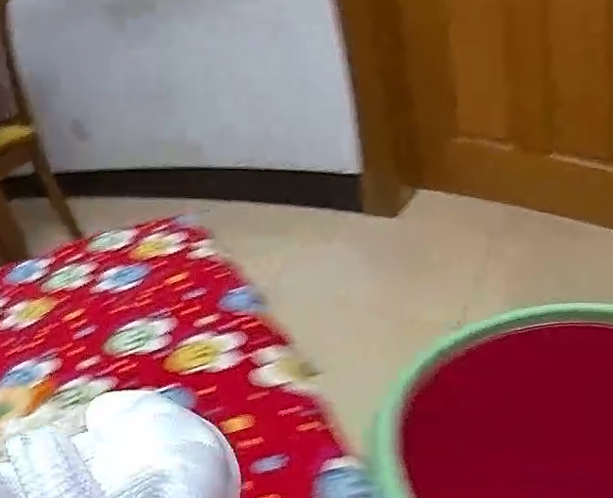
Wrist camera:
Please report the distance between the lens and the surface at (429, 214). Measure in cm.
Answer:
177.1 centimetres
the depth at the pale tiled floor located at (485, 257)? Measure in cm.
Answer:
152.9 centimetres
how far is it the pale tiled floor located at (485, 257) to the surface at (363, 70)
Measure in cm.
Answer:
58.8 centimetres
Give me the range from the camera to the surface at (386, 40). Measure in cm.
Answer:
162.9 centimetres
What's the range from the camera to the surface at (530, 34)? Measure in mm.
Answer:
1527 millimetres
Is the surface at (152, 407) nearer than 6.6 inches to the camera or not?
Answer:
yes
